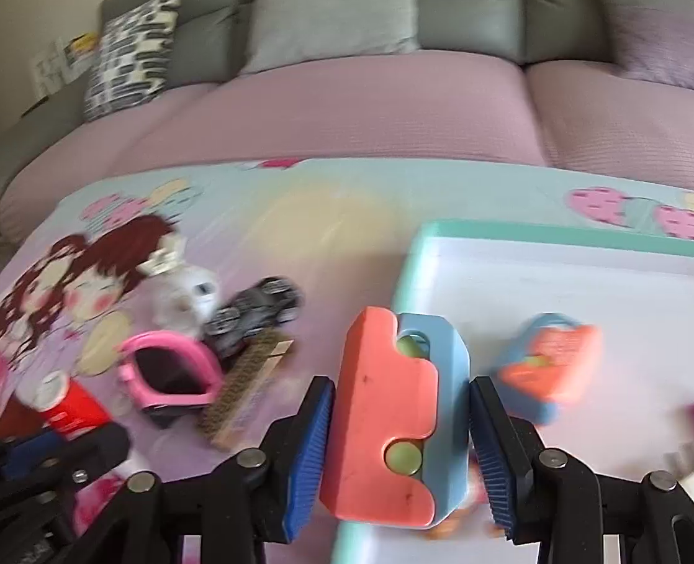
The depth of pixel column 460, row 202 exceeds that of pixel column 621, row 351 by 12 cm.
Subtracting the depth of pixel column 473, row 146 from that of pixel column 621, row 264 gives -19 cm.
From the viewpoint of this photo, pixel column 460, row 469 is 9 cm away.
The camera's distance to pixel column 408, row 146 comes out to 41 cm.
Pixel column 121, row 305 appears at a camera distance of 30 cm.
